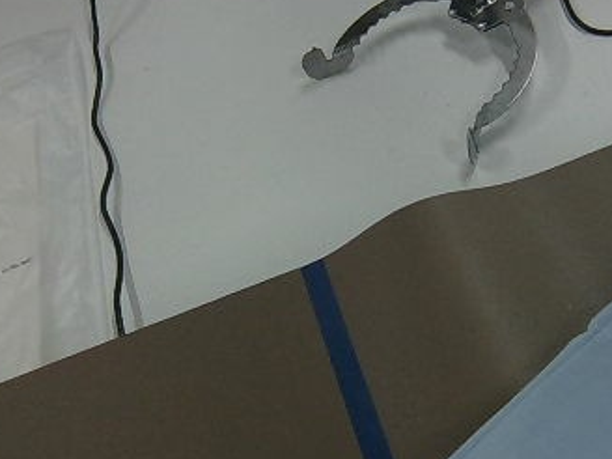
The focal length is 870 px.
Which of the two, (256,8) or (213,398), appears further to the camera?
(256,8)

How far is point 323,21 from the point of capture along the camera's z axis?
2.040 ft

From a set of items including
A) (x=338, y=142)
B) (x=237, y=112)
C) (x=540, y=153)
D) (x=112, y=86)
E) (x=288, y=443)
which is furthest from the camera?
(x=112, y=86)

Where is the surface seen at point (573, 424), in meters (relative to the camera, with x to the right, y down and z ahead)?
(0.088, 0.064, 0.275)

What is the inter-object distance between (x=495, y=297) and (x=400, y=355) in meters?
0.042

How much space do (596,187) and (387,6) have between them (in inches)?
11.09

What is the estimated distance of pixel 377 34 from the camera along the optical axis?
59.6 cm

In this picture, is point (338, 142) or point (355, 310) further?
point (338, 142)

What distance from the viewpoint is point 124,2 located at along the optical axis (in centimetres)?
69.9

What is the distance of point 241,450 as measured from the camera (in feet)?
1.033

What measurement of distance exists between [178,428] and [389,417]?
0.266 feet

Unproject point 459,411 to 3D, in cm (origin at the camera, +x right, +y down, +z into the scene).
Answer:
(5.4, 6.4, 29.9)

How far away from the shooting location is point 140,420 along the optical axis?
0.335m

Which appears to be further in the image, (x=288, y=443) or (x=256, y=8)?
(x=256, y=8)

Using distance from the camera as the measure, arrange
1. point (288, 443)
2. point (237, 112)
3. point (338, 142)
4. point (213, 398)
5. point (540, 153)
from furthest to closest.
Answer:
point (237, 112) → point (338, 142) → point (540, 153) → point (213, 398) → point (288, 443)

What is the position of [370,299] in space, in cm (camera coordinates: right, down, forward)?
(2.5, 2.7, 33.8)

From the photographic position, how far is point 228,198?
0.542 metres

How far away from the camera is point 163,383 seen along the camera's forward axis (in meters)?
0.343

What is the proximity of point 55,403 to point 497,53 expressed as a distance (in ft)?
1.150

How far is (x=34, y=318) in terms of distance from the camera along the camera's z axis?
525 millimetres

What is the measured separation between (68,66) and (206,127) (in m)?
0.144

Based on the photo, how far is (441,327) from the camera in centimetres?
32.1

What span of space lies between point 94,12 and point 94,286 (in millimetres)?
269
